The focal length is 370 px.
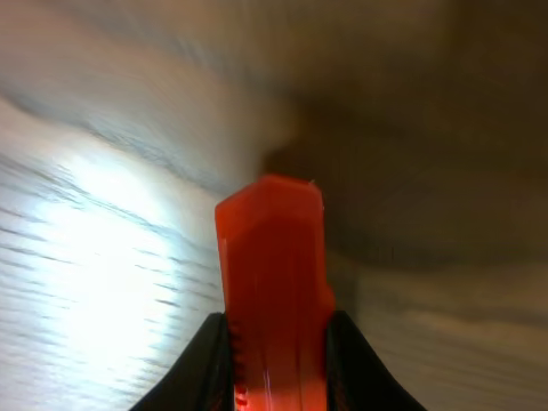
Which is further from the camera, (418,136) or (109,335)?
(109,335)

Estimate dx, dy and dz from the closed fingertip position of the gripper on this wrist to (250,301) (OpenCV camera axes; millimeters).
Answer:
(-8, -14, -16)

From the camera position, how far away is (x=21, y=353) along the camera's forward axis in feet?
0.411

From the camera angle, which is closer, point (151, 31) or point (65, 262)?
point (151, 31)

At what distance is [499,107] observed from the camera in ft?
0.332

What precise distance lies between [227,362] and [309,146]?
59 mm

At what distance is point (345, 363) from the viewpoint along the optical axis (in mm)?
64

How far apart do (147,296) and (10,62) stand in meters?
0.074

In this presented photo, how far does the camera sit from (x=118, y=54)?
3.72 inches

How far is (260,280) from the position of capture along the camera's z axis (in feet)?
0.258

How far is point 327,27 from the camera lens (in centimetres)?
9.3

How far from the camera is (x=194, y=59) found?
95mm

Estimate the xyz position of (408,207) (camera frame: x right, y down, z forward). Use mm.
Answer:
(41, 1, 111)

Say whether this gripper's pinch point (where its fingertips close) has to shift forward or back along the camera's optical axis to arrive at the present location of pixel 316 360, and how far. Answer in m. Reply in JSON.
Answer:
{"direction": "back", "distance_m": 0.025}

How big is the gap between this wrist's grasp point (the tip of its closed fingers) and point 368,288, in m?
0.038

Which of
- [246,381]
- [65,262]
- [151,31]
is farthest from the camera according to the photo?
[65,262]

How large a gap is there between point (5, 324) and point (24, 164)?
0.056 meters

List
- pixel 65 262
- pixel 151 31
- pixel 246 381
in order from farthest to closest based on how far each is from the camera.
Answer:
1. pixel 65 262
2. pixel 151 31
3. pixel 246 381

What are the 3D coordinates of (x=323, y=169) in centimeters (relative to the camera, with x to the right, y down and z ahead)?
(1.4, -1.0, 10.6)

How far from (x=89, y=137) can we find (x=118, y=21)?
31mm

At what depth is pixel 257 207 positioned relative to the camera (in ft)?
0.256

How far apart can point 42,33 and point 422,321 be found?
140 millimetres

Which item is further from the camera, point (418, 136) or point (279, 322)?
point (418, 136)

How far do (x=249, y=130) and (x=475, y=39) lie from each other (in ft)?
0.212

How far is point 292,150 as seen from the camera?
0.104 metres

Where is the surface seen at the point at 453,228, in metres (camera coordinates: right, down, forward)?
(0.056, 0.007, 0.114)

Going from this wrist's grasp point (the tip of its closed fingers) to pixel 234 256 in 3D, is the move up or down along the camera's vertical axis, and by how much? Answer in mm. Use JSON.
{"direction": "up", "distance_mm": 24}
